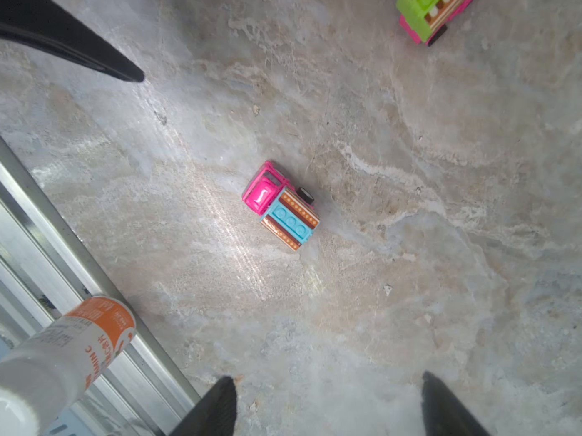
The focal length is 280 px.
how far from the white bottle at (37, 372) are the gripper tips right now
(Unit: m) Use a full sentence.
The separation between the fingertips and the white bottle at (37, 372) measures 0.165 m.

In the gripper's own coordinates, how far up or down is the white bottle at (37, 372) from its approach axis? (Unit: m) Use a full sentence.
The gripper's vertical error to the white bottle at (37, 372), expressed in its own frame, is 0.042 m down.

